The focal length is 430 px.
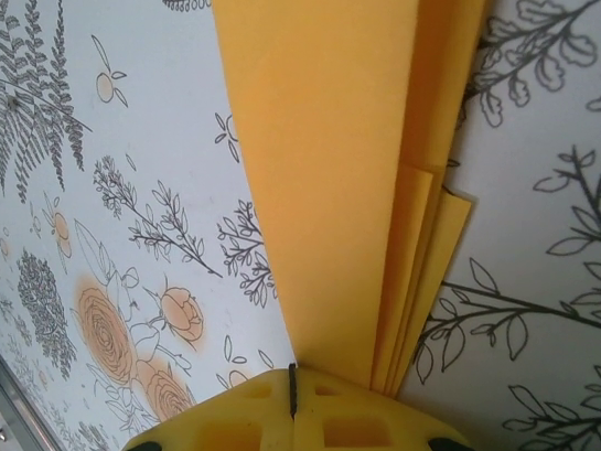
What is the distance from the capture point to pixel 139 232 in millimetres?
123

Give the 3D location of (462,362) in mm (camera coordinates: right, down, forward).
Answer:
(26, 22, 69)

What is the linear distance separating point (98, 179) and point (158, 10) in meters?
0.058

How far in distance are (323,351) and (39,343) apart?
0.638 ft

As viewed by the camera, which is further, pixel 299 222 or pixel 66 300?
pixel 66 300

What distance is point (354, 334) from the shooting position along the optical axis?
0.247 feet

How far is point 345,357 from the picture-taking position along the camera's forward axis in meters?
0.079

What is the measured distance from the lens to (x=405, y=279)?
6.7cm

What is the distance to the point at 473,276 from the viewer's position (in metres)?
0.064

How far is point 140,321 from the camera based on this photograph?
13.5cm

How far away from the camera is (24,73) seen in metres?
0.146

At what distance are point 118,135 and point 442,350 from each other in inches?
3.85

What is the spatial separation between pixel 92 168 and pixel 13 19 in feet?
0.203

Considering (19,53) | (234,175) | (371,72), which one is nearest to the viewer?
(371,72)

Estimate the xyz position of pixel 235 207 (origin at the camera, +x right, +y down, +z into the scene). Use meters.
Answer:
(-0.014, -0.004, 0.094)

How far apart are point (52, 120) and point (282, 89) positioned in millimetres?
108

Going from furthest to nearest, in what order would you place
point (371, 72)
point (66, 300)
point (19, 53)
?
point (66, 300) → point (19, 53) → point (371, 72)

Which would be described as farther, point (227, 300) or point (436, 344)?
point (227, 300)

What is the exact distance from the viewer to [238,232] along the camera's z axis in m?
0.095

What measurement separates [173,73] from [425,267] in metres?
0.069

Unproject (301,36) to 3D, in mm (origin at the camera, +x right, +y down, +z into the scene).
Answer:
(0, -29, 66)

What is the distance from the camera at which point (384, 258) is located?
0.221ft

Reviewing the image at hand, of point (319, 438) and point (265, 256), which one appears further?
point (265, 256)
